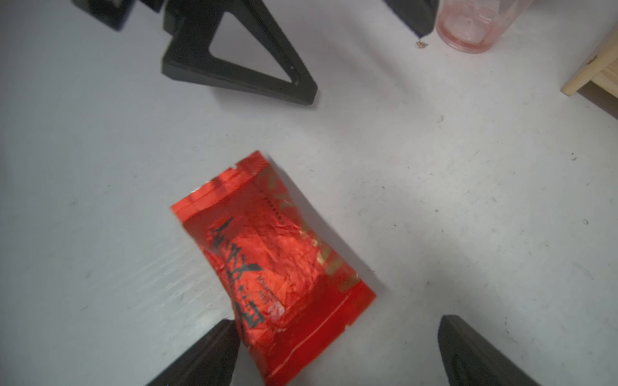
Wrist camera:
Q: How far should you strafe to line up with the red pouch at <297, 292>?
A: Best guess: 1.1 centimetres to the left.
